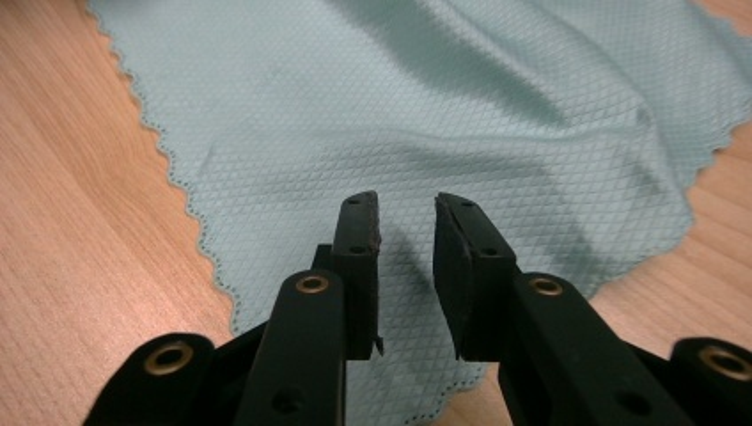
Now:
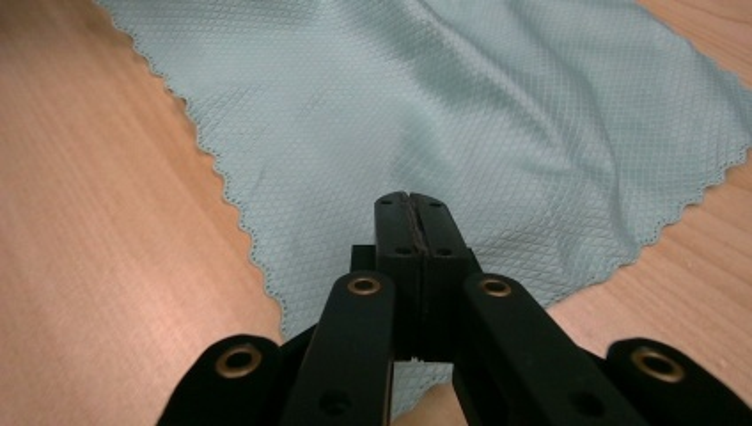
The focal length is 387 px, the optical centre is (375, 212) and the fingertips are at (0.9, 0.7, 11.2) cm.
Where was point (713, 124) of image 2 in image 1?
[711, 79]
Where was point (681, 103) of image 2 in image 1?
[674, 58]
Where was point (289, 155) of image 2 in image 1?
[245, 130]
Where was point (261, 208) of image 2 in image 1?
[212, 190]
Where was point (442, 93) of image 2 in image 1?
[424, 61]
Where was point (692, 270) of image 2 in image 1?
[692, 259]
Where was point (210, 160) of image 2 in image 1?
[154, 137]
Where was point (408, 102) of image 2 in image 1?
[386, 74]
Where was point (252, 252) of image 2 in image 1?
[201, 241]
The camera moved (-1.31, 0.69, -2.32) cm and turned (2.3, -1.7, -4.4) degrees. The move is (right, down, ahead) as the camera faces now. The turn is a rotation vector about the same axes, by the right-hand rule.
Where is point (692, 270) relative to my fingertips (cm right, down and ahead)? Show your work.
Match in image 1: (692, 259)
Lens distortion: small
With the camera's turn undone = (692, 259) rotated by (-2.3, 1.7, 4.4) degrees = (709, 302)
Shift in y = 302 - 270 = 32 px
Pixels from centre = 302 - 212 = 90 px
Depth = (focal length * move down - pixels from centre * move ahead) / shift = (387 * 0.69 - 90 * (-2.32)) / 32 = (267.03 - (-208.8)) / 32 = 475.83 / 32 = 14.9 cm
Right of the camera: about 12.4 cm
Down from the camera: about 2.3 cm
Offset = (right, down, depth) - fingertips = (12.4, 2.3, 14.9) - (0.9, 0.7, 11.2) = (11.5, 1.6, 3.7) cm
Would the fingertips close on that exact spot? no
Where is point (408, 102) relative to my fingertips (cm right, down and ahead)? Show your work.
Match in image 1: (386, 74)
Lens distortion: small
With the camera's turn undone = (386, 74) rotated by (-2.3, 1.7, 4.4) degrees = (407, 93)
Shift in y = 93 - 102 = -9 px, too small to triangulate
Depth: about 17.3 cm
Right of the camera = (x - centre x) * depth / focal length = (408 - 375) * 17.3 / 387 = 1.5 cm
Down from the camera = (y - centre y) * depth / focal length = (102 - 212) * 17.3 / 387 = -4.9 cm
Offset = (right, down, depth) - fingertips = (1.5, -4.9, 17.3) - (0.9, 0.7, 11.2) = (0.6, -5.6, 6.1) cm
Would the fingertips close on that exact spot? no
